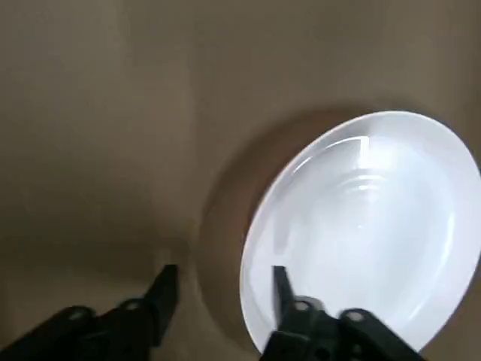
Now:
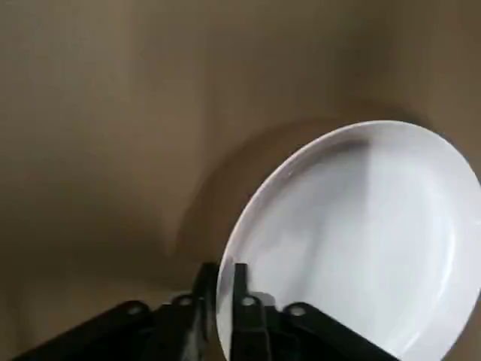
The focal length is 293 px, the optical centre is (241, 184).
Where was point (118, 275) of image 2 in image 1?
[149, 263]
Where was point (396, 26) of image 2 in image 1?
[397, 19]
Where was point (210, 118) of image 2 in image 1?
[227, 114]
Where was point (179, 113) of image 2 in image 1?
[200, 111]
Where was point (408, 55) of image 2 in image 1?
[408, 46]
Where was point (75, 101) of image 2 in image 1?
[103, 104]
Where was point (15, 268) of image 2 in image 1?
[57, 261]
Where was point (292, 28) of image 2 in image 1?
[301, 25]
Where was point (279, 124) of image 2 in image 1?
[291, 117]
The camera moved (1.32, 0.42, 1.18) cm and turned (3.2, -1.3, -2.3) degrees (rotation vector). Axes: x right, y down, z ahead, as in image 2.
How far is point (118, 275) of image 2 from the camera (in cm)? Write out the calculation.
Same point in image 1: (149, 263)
Lens distortion: small
With the camera's turn undone = (149, 263) rotated by (-3.2, 1.3, 2.3) degrees = (151, 277)
Parallax in x = 151 - 118 = 33 px
Pixels from centre = 151 - 241 = -90 px
Depth = (focal length * move right - pixels from centre * move ahead) / parallax = (293 * 1.32 - (-90) * 1.18) / 33 = (386.76 - (-106.2)) / 33 = 492.96 / 33 = 14.9 cm
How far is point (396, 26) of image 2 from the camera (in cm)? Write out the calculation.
Same point in image 1: (397, 19)
Lens distortion: small
With the camera's turn undone = (397, 19) rotated by (-3.2, 1.3, 2.3) degrees = (407, 44)
Parallax in y = 44 - 26 = 18 px
Pixels from centre = 44 - 184 = -140 px
Depth = (focal length * move down - pixels from centre * move ahead) / parallax = (293 * 0.42 - (-140) * 1.18) / 18 = (123.06 - (-165.2)) / 18 = 288.26 / 18 = 16.0 cm
